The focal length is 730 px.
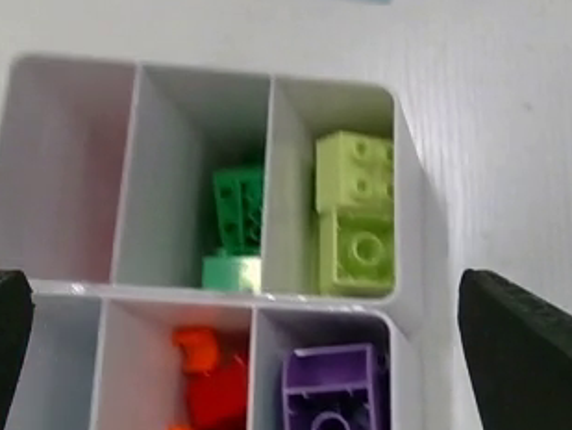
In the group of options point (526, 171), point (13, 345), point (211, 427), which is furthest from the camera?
point (526, 171)

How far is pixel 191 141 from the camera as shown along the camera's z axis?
33.1cm

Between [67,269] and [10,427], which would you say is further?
[67,269]

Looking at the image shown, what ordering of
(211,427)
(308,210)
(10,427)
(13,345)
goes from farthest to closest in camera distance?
(308,210) → (211,427) → (10,427) → (13,345)

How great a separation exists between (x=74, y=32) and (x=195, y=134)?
0.178 meters

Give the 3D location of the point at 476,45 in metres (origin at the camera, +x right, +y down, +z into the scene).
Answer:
(0.097, -0.087, 0.372)

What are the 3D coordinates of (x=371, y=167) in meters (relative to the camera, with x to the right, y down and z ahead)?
(0.035, -0.020, 0.305)

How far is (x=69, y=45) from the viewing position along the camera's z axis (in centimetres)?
46.1

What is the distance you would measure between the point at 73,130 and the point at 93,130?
13 millimetres

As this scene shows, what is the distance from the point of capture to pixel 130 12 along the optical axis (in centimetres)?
45.4

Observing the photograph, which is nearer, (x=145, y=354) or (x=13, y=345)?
(x=13, y=345)

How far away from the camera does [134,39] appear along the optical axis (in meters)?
0.446

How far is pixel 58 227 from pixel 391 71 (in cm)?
18.9

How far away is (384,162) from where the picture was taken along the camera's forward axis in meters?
0.307

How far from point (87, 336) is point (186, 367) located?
0.149 feet

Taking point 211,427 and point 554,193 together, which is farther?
point 554,193

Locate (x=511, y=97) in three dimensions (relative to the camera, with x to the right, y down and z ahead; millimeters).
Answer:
(111, -58, 357)

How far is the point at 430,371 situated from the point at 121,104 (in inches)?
7.18

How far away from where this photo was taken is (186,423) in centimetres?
31.0

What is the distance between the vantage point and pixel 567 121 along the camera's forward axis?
34.5cm

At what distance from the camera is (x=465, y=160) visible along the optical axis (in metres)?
0.355

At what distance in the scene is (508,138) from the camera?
35.2 cm

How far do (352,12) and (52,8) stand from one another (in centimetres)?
20.8
